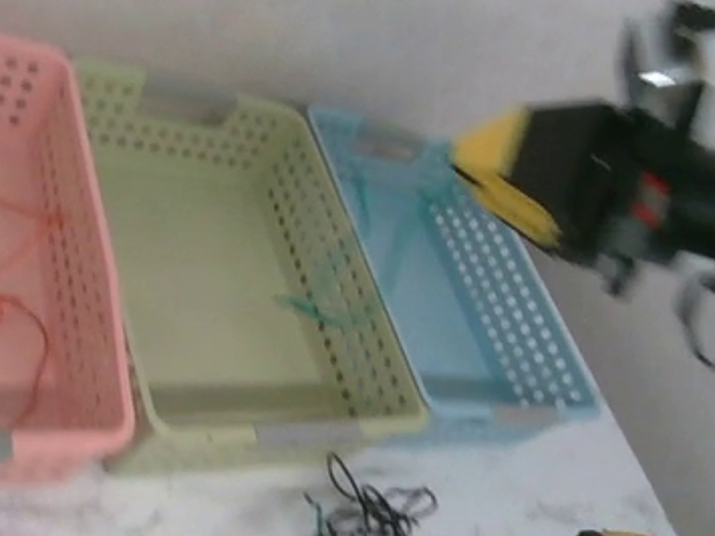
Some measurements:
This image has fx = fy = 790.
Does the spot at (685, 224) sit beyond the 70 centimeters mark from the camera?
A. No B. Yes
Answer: A. No
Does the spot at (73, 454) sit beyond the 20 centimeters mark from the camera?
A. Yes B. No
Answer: A. Yes
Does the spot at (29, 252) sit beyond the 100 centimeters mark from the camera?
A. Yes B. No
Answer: B. No
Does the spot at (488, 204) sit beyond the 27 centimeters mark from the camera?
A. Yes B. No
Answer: A. Yes
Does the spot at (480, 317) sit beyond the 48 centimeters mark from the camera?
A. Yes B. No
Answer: A. Yes
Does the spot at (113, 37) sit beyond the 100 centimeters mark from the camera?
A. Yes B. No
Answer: B. No
